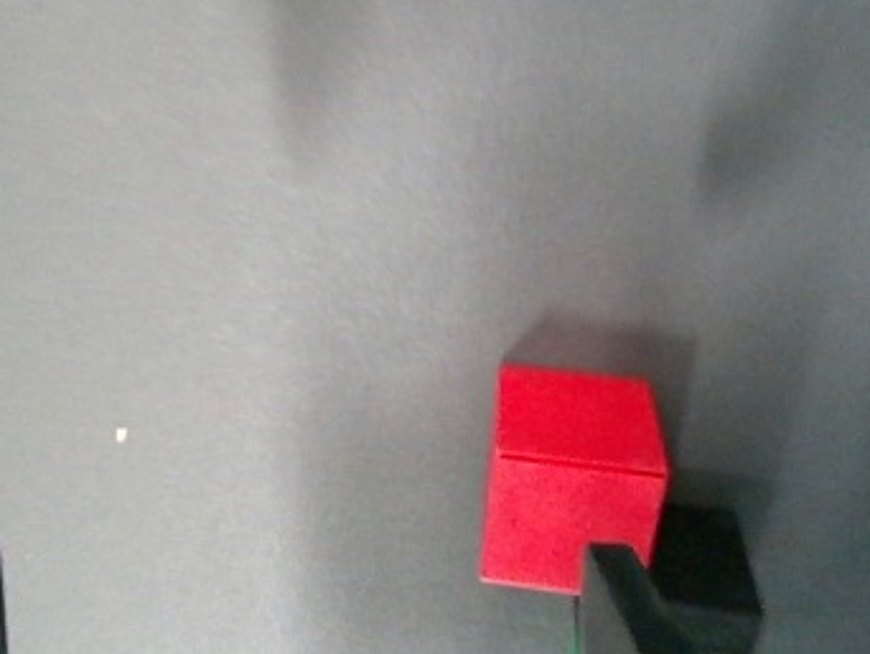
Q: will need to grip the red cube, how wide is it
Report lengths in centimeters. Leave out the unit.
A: 3.4
